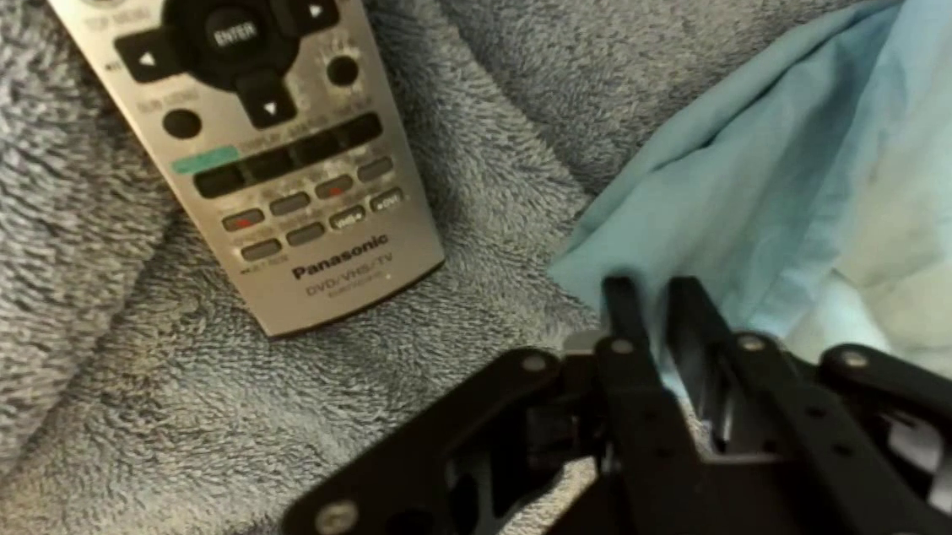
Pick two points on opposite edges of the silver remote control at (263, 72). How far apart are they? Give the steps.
True size ≈ 5.0 cm
Edges: (145, 149), (364, 7)
Size in pixels = √((364 - 145)² + (149 - 7)²) = 261 px
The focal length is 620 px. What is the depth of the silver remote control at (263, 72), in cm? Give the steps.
Distance = focal length · true size / size in pixels = 620 · 5.0 / 261 = 11.9 cm
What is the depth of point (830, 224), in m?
0.188
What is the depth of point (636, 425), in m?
0.094
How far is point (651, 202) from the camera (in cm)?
17.3
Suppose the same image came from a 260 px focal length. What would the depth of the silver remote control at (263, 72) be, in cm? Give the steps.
Distance = focal length · true size / size in pixels = 260 · 5.0 / 261 = 5.0 cm
